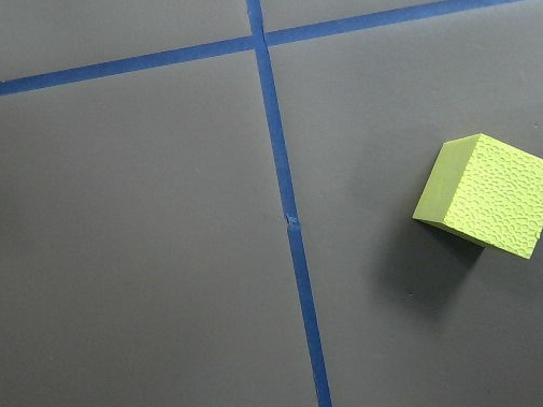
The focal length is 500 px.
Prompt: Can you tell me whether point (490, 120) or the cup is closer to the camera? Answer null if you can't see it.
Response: null

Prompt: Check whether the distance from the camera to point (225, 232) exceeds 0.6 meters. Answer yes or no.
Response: no

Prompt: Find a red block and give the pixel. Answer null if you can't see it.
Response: null

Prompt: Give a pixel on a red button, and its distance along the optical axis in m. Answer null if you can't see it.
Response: null

